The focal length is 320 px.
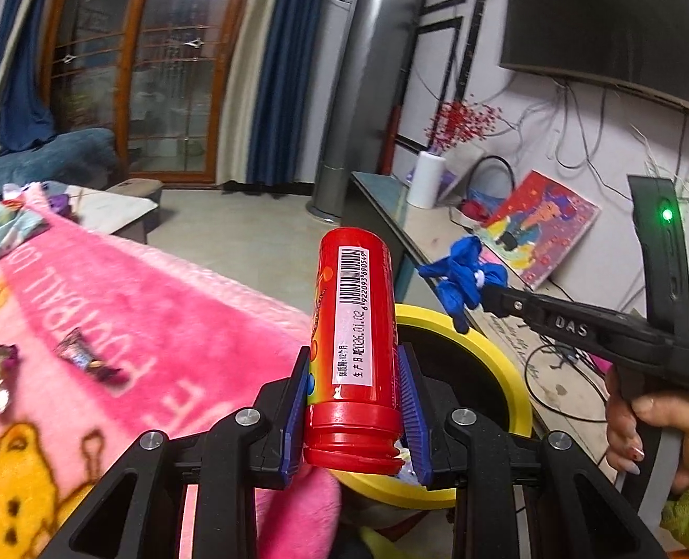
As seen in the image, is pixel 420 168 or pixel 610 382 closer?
pixel 610 382

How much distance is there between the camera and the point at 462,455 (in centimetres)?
6.4

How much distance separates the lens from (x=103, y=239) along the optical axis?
352mm

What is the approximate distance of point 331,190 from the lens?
189.3 cm

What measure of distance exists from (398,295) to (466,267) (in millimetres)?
711

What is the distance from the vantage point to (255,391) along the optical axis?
22.0 cm

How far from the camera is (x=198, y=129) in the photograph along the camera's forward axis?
2031 mm

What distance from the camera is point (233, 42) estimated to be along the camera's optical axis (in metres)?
1.673

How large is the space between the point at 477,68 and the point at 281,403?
4.923 ft

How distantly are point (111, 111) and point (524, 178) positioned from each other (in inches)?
104.07

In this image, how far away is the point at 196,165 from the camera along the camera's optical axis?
2170 mm

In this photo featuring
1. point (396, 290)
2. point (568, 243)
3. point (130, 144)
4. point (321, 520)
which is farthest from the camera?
point (130, 144)

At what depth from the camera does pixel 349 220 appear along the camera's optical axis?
54.11 inches

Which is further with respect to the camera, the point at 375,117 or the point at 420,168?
the point at 375,117

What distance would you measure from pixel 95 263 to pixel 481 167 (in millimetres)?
1218

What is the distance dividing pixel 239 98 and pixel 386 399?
209.7 centimetres

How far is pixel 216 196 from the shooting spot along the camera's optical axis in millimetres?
2020

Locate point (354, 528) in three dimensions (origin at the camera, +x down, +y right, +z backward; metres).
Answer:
(0.252, 0.009, -0.255)

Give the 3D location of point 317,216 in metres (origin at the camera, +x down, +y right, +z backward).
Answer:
(-0.388, -0.166, -1.974)

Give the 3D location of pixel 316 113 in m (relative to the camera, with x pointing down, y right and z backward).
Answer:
(-1.117, -0.191, -1.963)

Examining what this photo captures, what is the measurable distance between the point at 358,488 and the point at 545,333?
0.187 m

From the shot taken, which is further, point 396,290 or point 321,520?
point 396,290

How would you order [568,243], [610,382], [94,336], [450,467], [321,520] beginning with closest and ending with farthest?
1. [450,467]
2. [610,382]
3. [321,520]
4. [94,336]
5. [568,243]
